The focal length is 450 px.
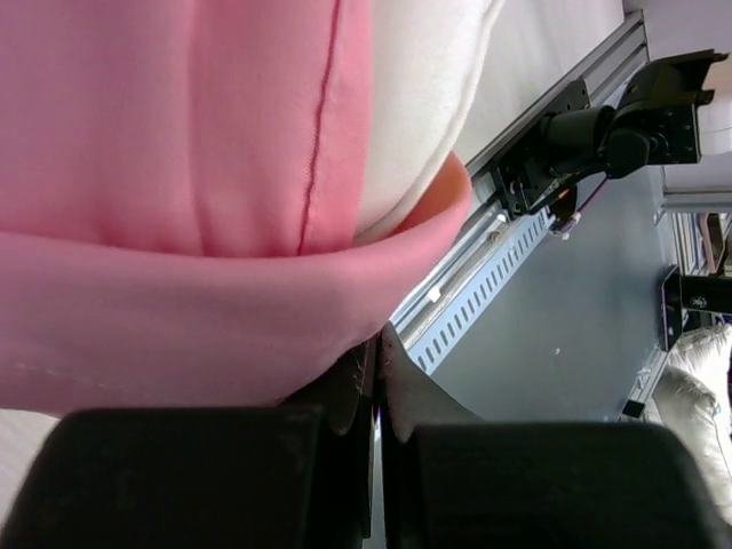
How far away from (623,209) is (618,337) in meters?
0.20

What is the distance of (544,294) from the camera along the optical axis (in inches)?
20.34

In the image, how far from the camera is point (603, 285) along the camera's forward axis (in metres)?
0.62

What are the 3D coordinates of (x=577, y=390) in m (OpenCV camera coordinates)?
(0.277, 0.156, 0.599)

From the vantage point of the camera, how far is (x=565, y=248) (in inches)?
21.12

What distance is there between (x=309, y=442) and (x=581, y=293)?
0.61m

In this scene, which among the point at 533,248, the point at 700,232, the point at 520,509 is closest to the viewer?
the point at 520,509

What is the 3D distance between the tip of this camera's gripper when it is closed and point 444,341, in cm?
26.7

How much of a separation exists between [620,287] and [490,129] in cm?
38.4

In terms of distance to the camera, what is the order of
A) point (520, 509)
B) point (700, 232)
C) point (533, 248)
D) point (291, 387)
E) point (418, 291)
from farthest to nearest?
1. point (700, 232)
2. point (533, 248)
3. point (418, 291)
4. point (291, 387)
5. point (520, 509)

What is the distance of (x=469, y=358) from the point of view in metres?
0.43

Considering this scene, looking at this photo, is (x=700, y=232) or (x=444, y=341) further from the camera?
(x=700, y=232)

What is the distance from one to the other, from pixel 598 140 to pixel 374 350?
1.297 feet

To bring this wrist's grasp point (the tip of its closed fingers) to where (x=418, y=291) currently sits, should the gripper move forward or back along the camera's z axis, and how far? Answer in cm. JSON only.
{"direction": "forward", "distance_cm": 22.9}

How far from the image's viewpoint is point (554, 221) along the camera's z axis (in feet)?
1.68

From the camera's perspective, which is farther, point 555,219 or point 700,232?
point 700,232

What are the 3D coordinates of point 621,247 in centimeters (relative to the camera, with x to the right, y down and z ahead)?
(36.5, -4.0, 64.8)

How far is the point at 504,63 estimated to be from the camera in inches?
16.86

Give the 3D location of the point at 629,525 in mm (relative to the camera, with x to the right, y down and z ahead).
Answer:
(17, 17, 29)

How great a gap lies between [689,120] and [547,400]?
34.6cm

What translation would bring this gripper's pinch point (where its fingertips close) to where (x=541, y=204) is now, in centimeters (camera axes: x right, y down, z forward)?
(17.9, -9.5, 32.3)

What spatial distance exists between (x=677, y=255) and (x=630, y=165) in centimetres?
56.2

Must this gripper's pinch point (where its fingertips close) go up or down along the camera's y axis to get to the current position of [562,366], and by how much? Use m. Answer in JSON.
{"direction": "down", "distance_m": 0.097}

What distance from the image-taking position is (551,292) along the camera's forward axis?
0.53m

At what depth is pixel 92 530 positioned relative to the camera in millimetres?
30

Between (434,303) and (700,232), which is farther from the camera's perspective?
(700,232)

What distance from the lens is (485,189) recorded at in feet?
1.40
